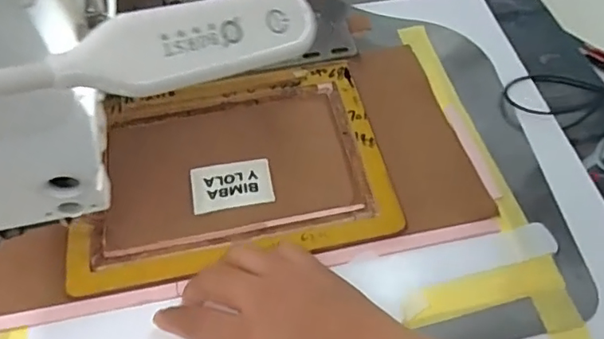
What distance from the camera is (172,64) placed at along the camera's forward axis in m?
0.193

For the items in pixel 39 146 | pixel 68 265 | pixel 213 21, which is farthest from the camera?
pixel 68 265

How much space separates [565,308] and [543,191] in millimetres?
90

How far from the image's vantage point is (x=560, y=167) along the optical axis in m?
0.400

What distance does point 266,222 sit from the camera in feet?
1.232

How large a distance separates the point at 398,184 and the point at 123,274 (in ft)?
0.662

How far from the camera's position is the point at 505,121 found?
1.409 feet

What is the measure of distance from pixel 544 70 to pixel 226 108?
0.278 meters

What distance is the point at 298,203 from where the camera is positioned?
38.4 cm

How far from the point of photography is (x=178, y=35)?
193mm

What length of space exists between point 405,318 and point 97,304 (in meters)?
0.198

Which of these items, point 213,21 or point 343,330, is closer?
point 213,21

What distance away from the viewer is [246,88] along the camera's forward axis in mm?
443

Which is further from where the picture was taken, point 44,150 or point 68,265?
point 68,265

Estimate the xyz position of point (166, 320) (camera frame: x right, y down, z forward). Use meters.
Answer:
(-0.079, 0.088, 0.310)

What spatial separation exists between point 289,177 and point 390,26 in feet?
0.630

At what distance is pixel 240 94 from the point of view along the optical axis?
44.3 centimetres

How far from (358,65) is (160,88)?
29.5cm

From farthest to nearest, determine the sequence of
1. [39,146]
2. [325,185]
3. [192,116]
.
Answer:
[192,116] > [325,185] > [39,146]

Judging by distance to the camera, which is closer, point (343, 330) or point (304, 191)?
point (343, 330)

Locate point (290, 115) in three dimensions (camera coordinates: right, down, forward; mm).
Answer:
(-9, -44, 433)

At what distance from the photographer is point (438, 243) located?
364 mm

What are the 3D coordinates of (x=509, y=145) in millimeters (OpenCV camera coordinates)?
(162, -19, 416)
